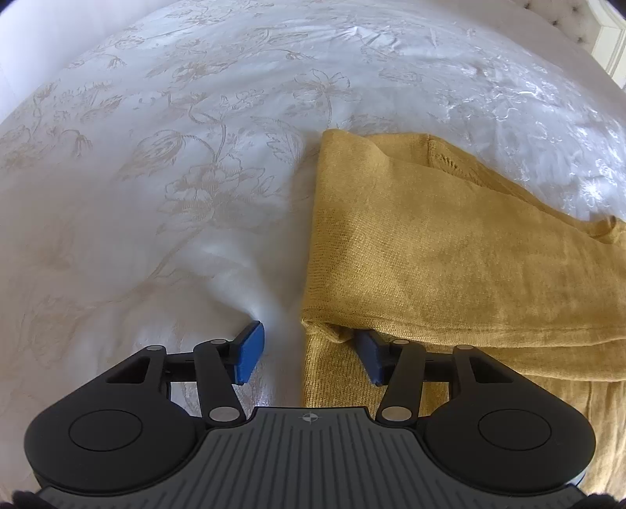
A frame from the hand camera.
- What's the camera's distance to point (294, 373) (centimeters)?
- 14 cm
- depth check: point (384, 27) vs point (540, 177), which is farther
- Point (384, 27)
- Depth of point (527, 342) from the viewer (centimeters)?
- 12 cm
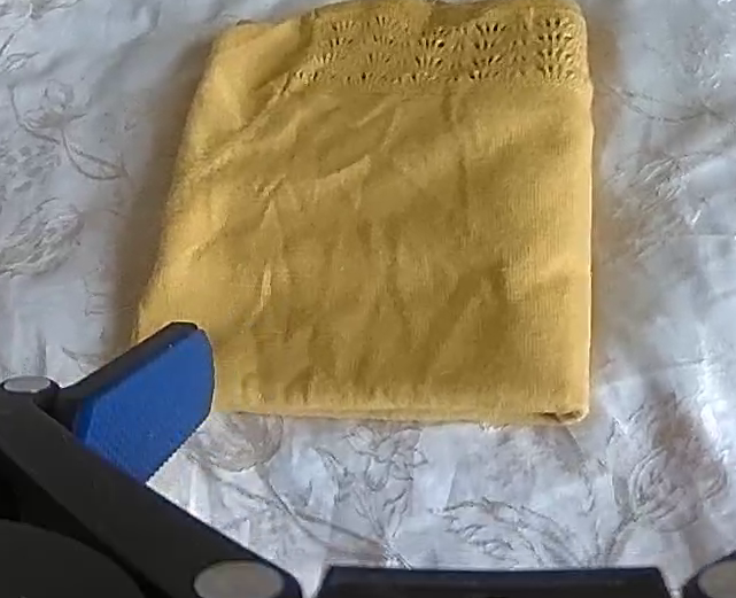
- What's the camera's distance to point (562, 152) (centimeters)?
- 37 cm
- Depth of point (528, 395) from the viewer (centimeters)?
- 33 cm
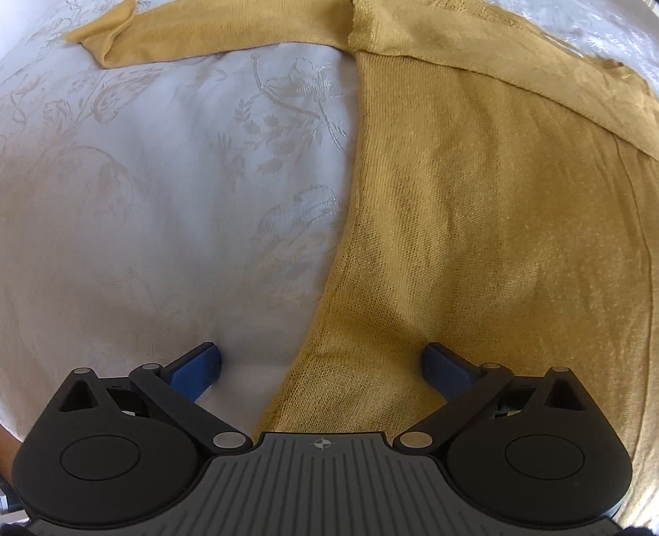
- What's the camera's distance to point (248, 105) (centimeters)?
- 15 cm
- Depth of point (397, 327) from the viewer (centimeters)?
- 11 cm
